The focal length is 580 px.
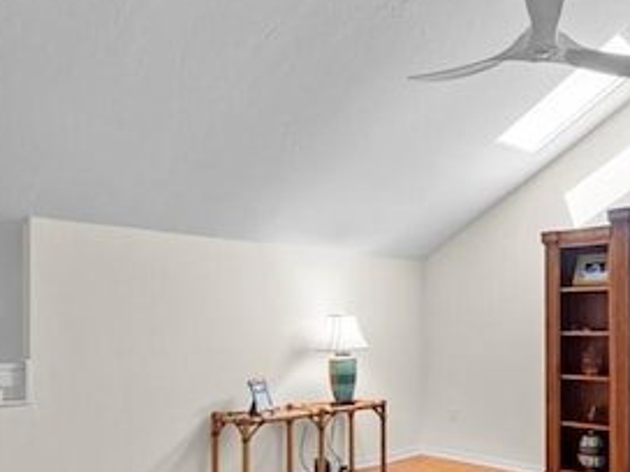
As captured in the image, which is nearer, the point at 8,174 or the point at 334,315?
the point at 8,174

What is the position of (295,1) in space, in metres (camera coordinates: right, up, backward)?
(-0.03, 0.97, -2.77)

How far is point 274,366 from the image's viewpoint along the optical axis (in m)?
4.28

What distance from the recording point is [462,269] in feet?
15.9

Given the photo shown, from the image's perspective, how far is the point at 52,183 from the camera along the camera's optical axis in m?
3.36

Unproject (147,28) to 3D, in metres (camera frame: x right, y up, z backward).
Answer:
(-0.61, 0.79, -2.74)

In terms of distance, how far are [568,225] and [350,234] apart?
165 cm

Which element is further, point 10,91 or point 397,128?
point 397,128

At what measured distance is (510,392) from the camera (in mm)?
4264

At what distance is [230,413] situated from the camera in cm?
393

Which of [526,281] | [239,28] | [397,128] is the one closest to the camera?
[239,28]

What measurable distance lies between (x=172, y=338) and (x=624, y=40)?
3.41 meters

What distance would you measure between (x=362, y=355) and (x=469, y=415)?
1030 mm

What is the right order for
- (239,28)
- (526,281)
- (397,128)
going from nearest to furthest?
(239,28) → (397,128) → (526,281)

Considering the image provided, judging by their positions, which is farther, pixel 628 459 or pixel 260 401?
pixel 260 401

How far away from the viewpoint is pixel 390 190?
412cm

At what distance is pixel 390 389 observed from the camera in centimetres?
480

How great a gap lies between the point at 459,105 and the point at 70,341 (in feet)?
8.40

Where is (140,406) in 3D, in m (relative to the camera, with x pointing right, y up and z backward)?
(-0.99, -1.04, -3.72)

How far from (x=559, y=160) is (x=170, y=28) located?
284 centimetres

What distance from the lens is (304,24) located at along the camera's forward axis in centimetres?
287

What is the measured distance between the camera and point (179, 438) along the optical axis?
12.5 ft

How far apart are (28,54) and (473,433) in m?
3.73
